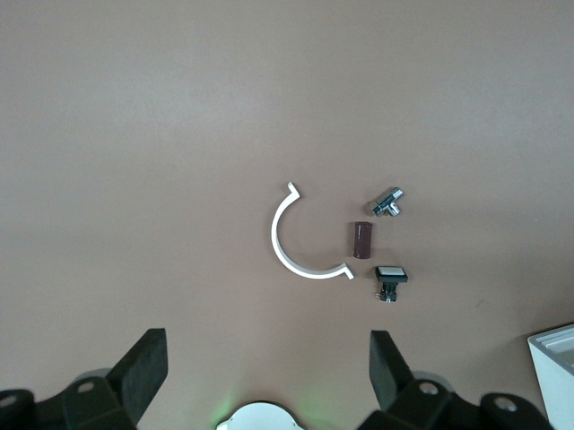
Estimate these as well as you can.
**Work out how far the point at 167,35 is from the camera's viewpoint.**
56.2 cm, roughly.

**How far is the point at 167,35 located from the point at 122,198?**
It's about 28.7 cm.

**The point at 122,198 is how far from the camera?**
Looks like 62.0 cm.

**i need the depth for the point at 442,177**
Maybe 59.1 cm.

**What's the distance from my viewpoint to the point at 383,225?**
About 61.1 cm from the camera.

